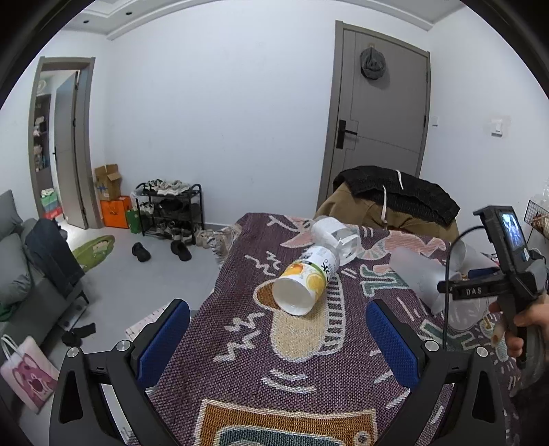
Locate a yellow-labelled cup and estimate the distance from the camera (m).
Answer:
(305, 285), 0.263 m

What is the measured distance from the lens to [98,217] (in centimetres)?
184.2

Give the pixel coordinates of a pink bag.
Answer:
(27,374)

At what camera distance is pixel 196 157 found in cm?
167.3

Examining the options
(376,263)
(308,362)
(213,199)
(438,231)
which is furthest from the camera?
(213,199)

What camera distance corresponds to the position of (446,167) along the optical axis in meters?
1.11

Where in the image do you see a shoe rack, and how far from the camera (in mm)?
(168, 213), 1687 mm

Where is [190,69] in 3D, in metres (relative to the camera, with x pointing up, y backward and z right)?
(1.453, -1.268, -0.735)

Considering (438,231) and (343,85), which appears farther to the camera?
(343,85)

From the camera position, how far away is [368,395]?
176mm

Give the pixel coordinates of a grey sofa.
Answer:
(21,274)

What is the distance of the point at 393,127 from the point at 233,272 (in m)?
1.77

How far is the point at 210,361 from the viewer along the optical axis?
20.2cm

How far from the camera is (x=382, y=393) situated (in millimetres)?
175

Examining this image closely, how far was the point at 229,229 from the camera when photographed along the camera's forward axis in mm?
495

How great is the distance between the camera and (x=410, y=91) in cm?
118.7

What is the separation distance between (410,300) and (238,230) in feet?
1.26

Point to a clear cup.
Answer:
(336,237)

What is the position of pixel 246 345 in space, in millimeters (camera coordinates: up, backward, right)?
(-134, -238, -37)

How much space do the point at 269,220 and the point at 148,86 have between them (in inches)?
78.95

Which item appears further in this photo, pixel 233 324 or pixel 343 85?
pixel 343 85

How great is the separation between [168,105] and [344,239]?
6.334ft
